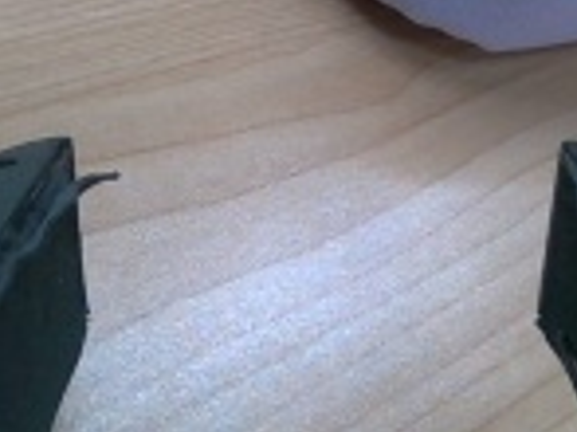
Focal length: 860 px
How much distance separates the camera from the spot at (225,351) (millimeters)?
128 mm
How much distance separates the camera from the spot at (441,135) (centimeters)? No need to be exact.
17 cm
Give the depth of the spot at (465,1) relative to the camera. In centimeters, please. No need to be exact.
16 cm
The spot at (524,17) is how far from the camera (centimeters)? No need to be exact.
17 cm
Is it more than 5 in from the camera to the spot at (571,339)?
nope
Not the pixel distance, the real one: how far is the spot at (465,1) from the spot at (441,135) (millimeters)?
26 mm
